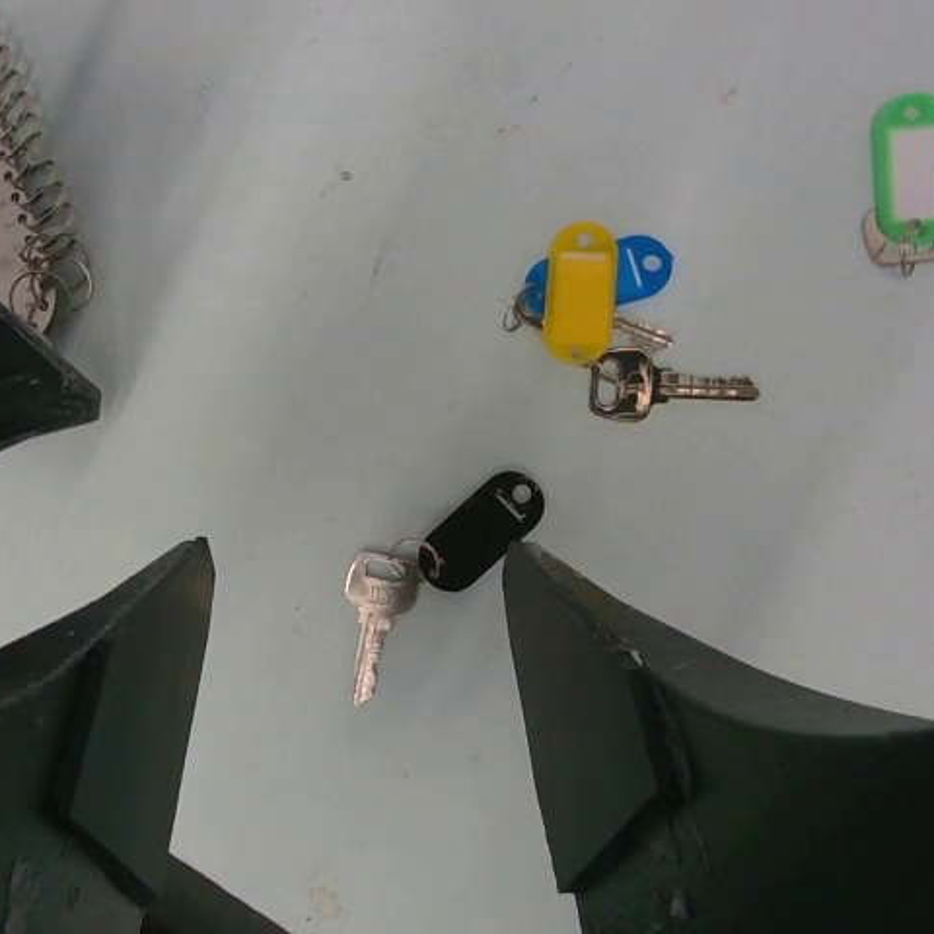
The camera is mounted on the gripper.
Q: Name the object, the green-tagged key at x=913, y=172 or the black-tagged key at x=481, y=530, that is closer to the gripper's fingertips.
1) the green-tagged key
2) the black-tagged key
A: 2)
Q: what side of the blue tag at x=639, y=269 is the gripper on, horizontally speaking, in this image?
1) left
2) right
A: 1)
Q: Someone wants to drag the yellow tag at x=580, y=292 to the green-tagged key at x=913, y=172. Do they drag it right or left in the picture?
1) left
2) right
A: 2)
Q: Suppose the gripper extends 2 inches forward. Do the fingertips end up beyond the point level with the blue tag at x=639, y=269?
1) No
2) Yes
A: 1)
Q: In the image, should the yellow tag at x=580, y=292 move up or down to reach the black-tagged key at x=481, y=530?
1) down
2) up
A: 1)
